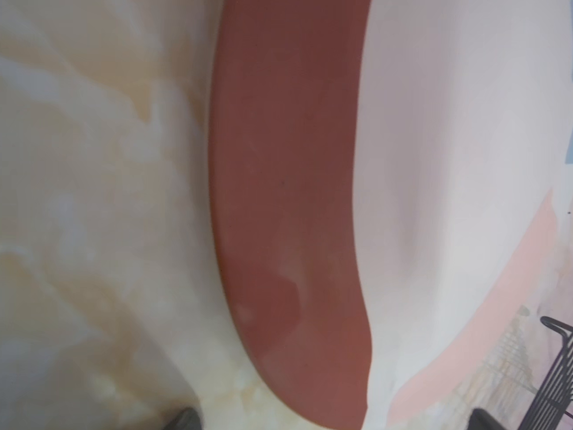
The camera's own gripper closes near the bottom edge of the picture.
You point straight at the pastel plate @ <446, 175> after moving 2.0 inches right and 2.4 inches up.
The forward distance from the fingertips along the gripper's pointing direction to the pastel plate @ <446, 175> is 2.5 inches.
